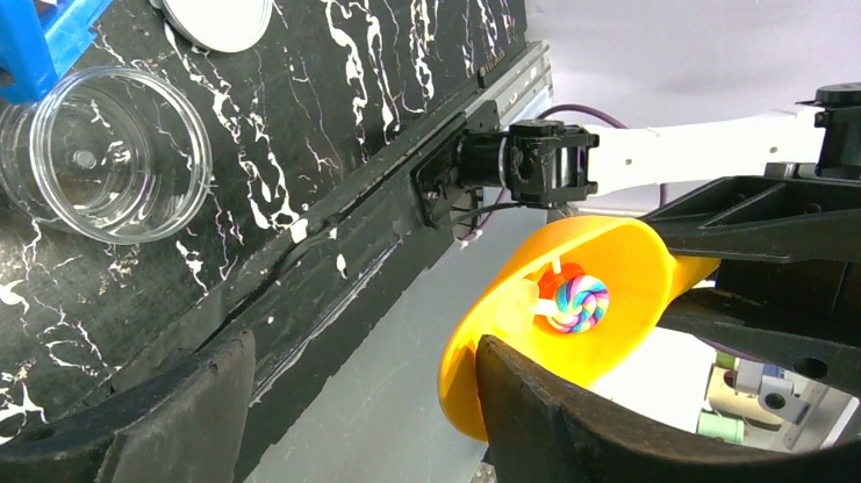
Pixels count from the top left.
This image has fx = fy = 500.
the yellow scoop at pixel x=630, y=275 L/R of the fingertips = Right.
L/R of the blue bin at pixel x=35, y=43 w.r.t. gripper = Left.
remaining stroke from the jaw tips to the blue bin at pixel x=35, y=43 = 9.5 cm.
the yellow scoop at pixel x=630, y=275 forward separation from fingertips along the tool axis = 4.2 cm.
